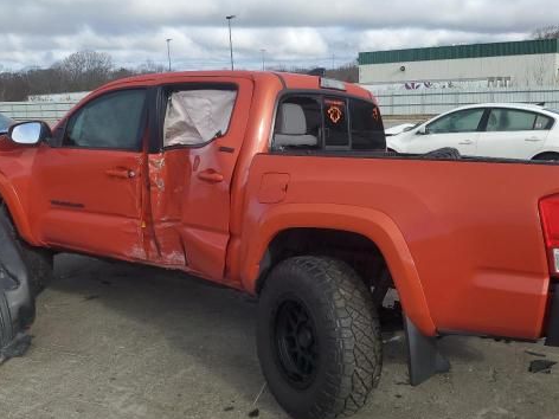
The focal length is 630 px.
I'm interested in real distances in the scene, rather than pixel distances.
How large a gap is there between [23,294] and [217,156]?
181cm

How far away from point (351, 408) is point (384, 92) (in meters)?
39.0

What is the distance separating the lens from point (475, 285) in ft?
8.82

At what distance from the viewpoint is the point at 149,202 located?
4.10 meters

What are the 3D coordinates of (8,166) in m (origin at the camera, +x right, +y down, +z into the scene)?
(-2.11, -0.34, 4.95)

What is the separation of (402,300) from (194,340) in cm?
200

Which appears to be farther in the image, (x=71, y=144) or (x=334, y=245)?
(x=71, y=144)

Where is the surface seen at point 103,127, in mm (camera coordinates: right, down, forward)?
(-1265, -594, 4530)

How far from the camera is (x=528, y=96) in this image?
34.3 m

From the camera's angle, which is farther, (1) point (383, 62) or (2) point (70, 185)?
(1) point (383, 62)

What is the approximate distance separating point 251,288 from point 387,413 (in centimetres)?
99

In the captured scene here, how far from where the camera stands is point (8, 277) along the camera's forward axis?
4465 millimetres

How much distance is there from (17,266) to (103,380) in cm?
123

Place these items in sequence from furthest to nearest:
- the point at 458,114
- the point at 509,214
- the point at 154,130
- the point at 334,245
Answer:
the point at 458,114, the point at 154,130, the point at 334,245, the point at 509,214

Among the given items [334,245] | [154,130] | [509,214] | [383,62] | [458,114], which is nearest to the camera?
[509,214]

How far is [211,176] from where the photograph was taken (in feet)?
12.0

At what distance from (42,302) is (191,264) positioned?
210 centimetres

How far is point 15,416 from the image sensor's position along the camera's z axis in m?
3.45

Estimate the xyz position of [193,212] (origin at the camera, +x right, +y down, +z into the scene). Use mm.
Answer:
(-519, 17, 3815)

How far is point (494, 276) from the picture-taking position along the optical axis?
2.65 meters

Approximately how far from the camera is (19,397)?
3665mm

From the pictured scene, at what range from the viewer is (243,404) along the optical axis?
11.5 ft

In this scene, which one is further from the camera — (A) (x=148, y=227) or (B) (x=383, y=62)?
(B) (x=383, y=62)
